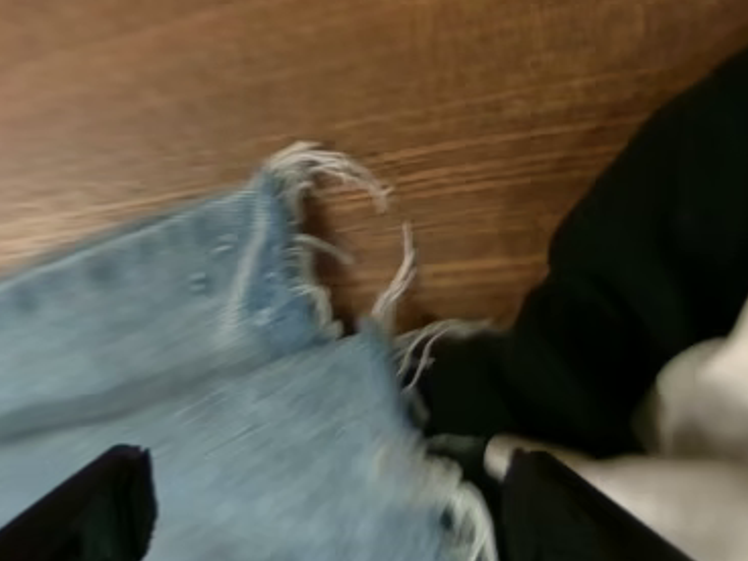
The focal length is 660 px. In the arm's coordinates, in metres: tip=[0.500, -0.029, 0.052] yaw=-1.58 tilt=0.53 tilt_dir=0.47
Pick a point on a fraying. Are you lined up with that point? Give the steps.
Fraying: pixel (419, 340)
Going straight down, the gripper lands at: (391, 403)
Gap right in the image ~ 0.005 m
Gap up in the image ~ 0.013 m
Image right, in the arm's axes = (cos(yaw), sin(yaw)) = (cos(-1.58), sin(-1.58)) = (-0.009, -1.000)
Image up, in the arm's axes = (-sin(yaw), cos(yaw)) = (1.000, -0.009)
Move = gap right * image right + gap up * image up = 0.005 * (-0.009, -1.000) + 0.013 * (1.000, -0.009) = (0.013, -0.005) m
Goal = tip + move = (0.500, -0.029) + (0.013, -0.005) = (0.513, -0.034) m
Length of the move = sqrt(0.013**2 + (-0.005)**2) = 0.014 m
Lined up (within 0.02 m)? 0.014 < 0.02, so yes
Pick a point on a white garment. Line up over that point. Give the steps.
White garment: pixel (734, 490)
Going straight down, the gripper lands at: (391, 403)
Gap right in the image ~ 0.058 m
Gap up in the image ~ -0.002 m
Image right, in the arm's axes = (cos(yaw), sin(yaw)) = (cos(-1.58), sin(-1.58)) = (-0.009, -1.000)
Image up, in the arm's axes = (-sin(yaw), cos(yaw)) = (1.000, -0.009)
Move = gap right * image right + gap up * image up = 0.058 * (-0.009, -1.000) + (-0.002) * (1.000, -0.009) = (-0.003, -0.058) m
Goal = tip + move = (0.500, -0.029) + (-0.003, -0.058) = (0.497, -0.087) m
Length of the move = sqrt((-0.003)**2 + (-0.058)**2) = 0.058 m
Lined up before the move (within 0.02 m)? 0.058 >= 0.02, so no
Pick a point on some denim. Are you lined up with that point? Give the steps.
Denim: pixel (157, 342)
Going straight down, the gripper lands at: (391, 403)
Gap right in the image ~ -0.062 m
Gap up in the image ~ 0.009 m
Image right, in the arm's axes = (cos(yaw), sin(yaw)) = (cos(-1.58), sin(-1.58)) = (-0.009, -1.000)
Image up, in the arm's axes = (-sin(yaw), cos(yaw)) = (1.000, -0.009)
Move = gap right * image right + gap up * image up = -0.062 * (-0.009, -1.000) + 0.009 * (1.000, -0.009) = (0.010, 0.062) m
Goal = tip + move = (0.500, -0.029) + (0.010, 0.062) = (0.510, 0.033) m
Length of the move = sqrt(0.010**2 + 0.062**2) = 0.063 m
Lined up (within 0.02 m)? 0.063 >= 0.02, so no
